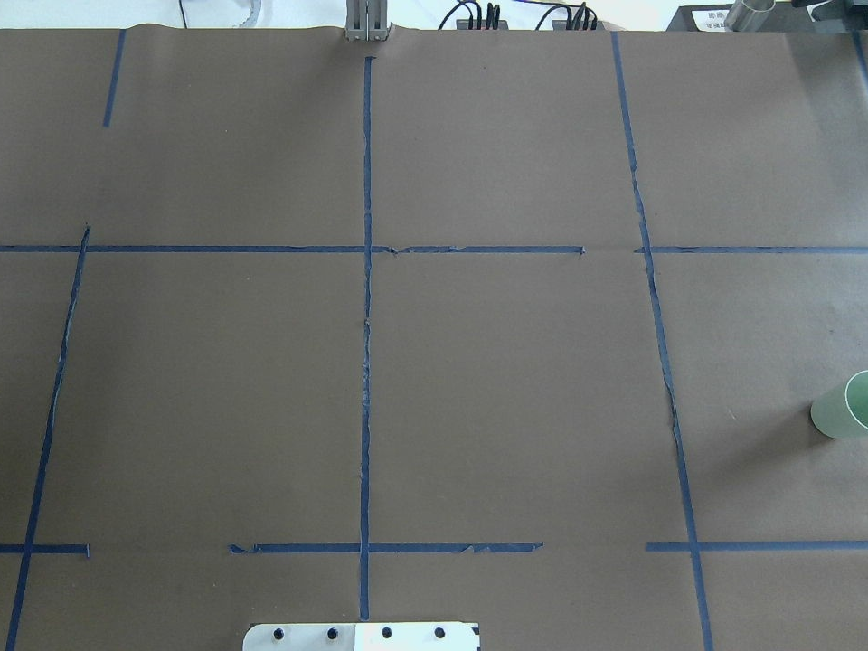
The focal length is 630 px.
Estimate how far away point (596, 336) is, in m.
0.86
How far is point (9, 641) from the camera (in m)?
0.71
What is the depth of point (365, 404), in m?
0.82
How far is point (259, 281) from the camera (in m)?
0.88
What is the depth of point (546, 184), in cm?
93.7
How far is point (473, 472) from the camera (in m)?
0.79
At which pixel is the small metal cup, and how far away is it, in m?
(744, 16), 1.074 m
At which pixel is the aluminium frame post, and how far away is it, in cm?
(365, 20), 99.0 cm
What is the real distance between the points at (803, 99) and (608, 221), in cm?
39.9
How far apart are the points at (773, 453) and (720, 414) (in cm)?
7.8
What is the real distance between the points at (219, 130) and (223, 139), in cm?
1.9
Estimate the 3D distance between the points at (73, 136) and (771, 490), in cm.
110.0
